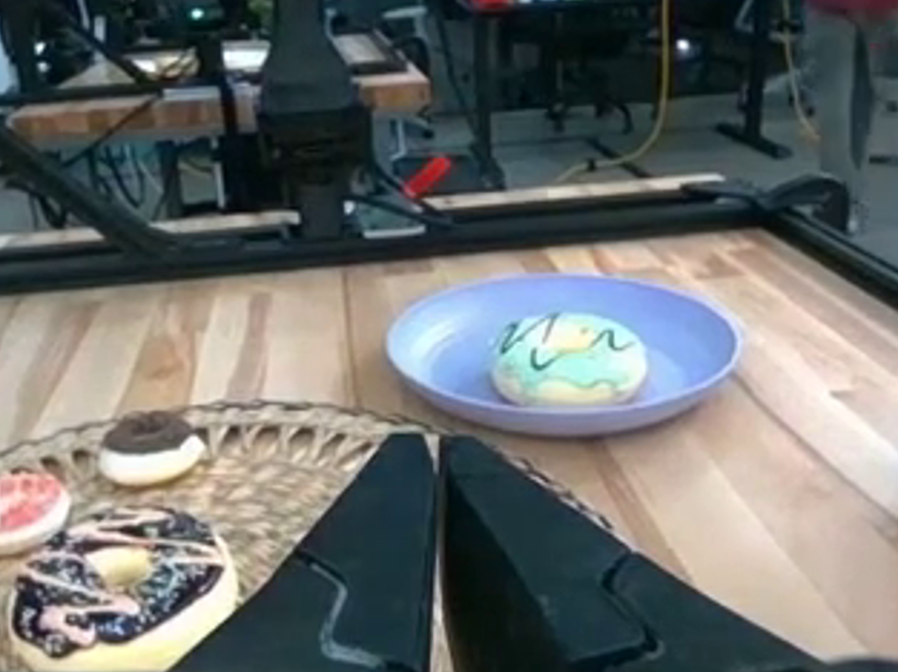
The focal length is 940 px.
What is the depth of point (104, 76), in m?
1.949
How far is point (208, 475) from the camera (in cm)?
45.7
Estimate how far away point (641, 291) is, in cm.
59.4
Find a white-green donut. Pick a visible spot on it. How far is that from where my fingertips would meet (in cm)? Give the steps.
Where the fingertips would meet: at (449, 484), depth ~ 10.9 cm
White-green donut: at (566, 354), depth ~ 49.2 cm
Ahead = object depth - fingertip depth = 49.2 - 10.9 = 38.3 cm
Right of the fingertips ~ 9.9 cm
Down from the fingertips ~ -0.3 cm
Distance = sqrt(ahead**2 + right**2 + down**2) = sqrt(38.3**2 + 9.9**2 + (-0.3)**2) = 39.6 cm
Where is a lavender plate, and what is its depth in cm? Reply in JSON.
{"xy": [423, 346], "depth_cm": 56.2}
